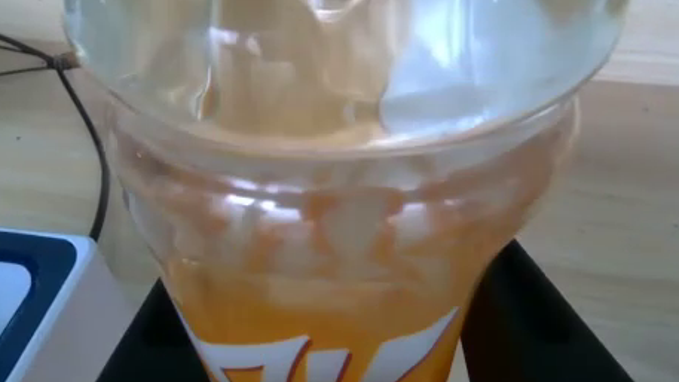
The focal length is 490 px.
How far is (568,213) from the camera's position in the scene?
28.1cm

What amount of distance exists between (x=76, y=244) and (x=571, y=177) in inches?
10.75

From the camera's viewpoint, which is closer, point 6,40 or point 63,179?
point 63,179

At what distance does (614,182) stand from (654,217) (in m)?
0.032

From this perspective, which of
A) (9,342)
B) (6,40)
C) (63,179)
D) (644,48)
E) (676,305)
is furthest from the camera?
(6,40)

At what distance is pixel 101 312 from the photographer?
165 millimetres

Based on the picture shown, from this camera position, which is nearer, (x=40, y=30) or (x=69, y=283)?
(x=69, y=283)

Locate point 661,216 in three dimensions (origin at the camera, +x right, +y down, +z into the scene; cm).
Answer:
(17.5, 1.4, 27.8)

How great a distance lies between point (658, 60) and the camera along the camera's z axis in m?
0.390

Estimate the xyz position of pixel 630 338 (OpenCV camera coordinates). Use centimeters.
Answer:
(12.7, 6.5, 21.9)

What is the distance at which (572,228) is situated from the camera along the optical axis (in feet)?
0.894

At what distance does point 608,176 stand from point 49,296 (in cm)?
30.1

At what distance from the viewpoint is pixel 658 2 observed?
1.231 ft

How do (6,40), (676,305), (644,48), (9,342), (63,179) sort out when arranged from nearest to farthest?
(9,342) < (676,305) < (63,179) < (644,48) < (6,40)

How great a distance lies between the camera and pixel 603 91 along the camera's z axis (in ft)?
1.259

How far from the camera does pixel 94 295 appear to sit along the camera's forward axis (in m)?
0.161

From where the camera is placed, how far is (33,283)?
152mm

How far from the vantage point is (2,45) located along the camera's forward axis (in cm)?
48.8

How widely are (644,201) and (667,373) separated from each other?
0.370ft

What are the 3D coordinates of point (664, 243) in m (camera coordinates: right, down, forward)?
(0.168, 0.027, 0.263)

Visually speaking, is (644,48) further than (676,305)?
Yes

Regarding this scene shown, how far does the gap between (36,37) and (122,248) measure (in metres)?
0.360

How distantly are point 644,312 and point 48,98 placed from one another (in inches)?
17.28
